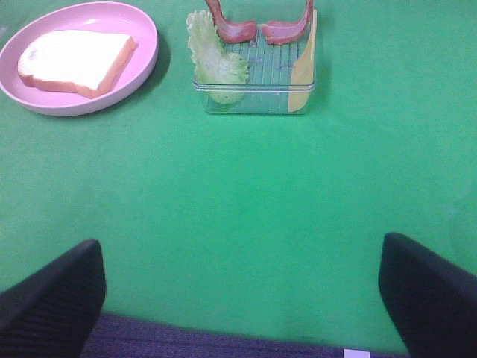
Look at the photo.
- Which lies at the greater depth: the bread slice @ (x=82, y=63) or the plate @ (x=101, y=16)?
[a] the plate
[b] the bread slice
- [a]
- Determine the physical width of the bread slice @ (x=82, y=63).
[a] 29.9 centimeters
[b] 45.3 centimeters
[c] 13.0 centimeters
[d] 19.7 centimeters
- [c]
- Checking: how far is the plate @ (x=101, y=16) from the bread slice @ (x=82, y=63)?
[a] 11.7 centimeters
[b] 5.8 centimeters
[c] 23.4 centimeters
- [a]
